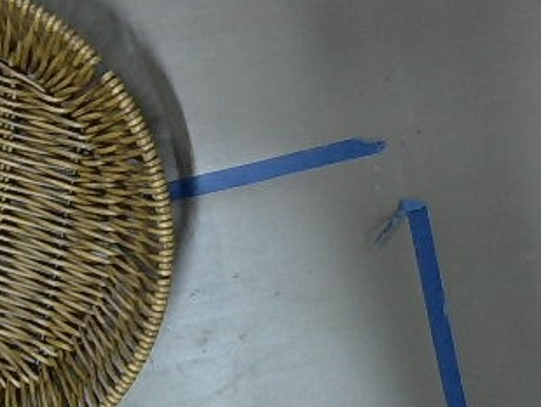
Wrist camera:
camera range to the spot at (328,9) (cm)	38
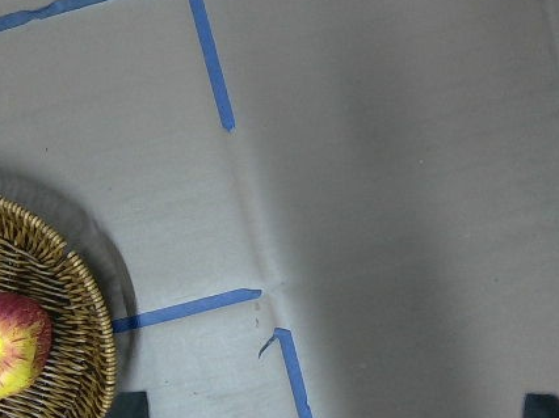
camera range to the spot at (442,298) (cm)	44
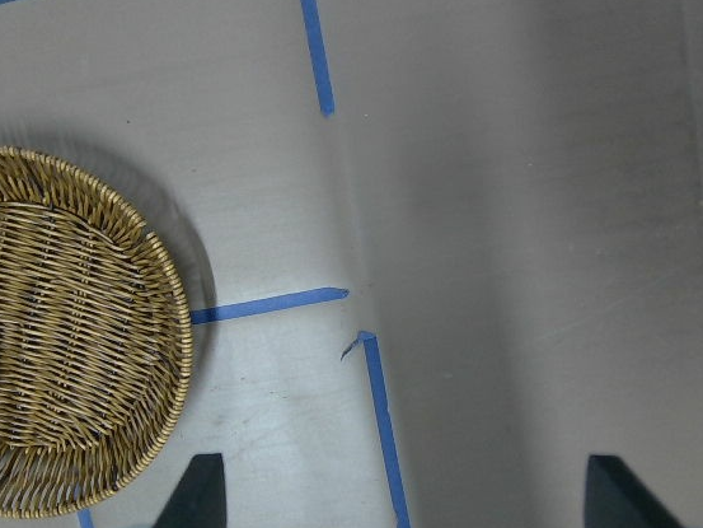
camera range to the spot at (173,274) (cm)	38
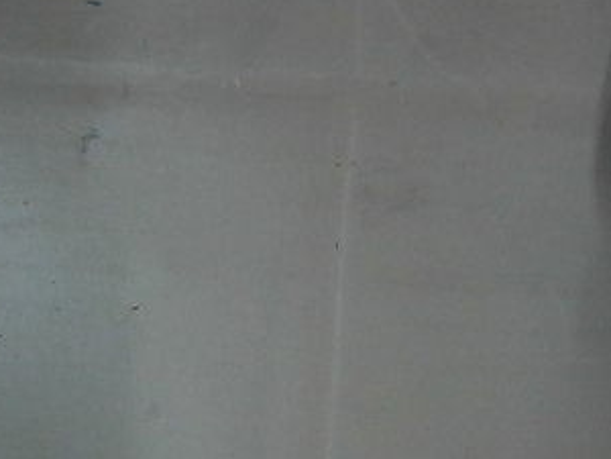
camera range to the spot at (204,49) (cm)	43
